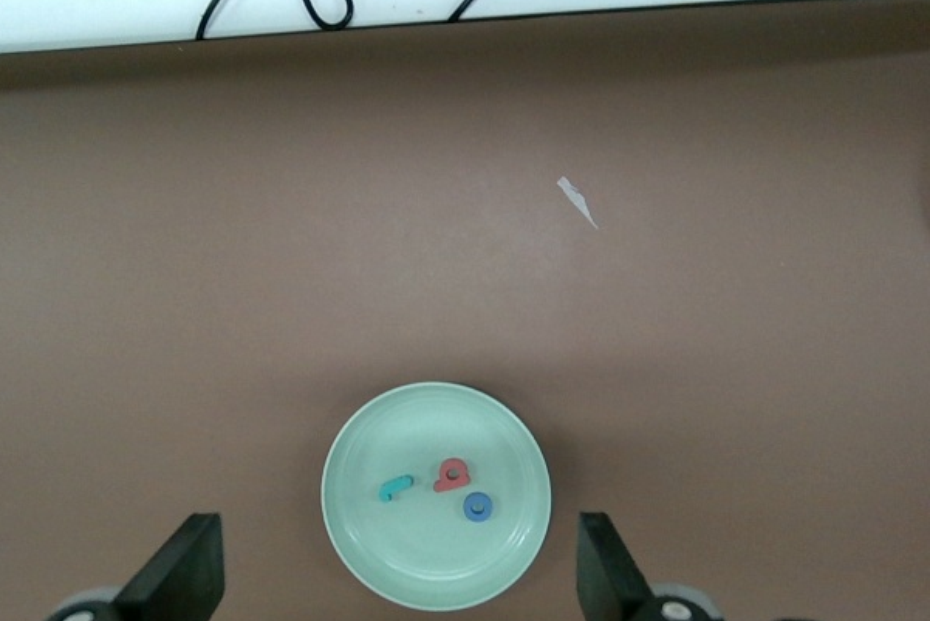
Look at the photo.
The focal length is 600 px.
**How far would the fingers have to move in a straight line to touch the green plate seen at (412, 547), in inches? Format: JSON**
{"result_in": 15.8}

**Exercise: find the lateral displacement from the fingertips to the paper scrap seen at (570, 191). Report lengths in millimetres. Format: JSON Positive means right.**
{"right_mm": 124}

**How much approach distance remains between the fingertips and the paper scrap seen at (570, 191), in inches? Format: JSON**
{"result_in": 14.7}

